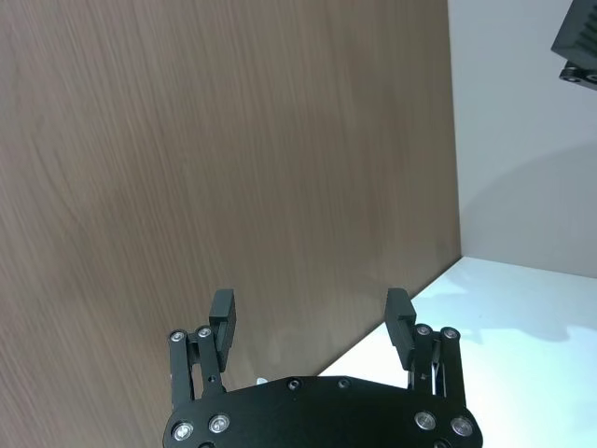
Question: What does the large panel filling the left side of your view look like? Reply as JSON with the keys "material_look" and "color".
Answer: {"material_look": "wood grain", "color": "brown"}

Question: Quick check: how far is the spot at pixel (522, 159) from the spot at pixel (32, 248) (inches)?
Answer: 28.1 inches

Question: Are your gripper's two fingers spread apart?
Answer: Yes, they're apart.

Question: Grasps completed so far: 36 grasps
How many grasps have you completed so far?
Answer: 36 grasps

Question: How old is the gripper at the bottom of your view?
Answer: I can't tell the gripper's age from the photo.

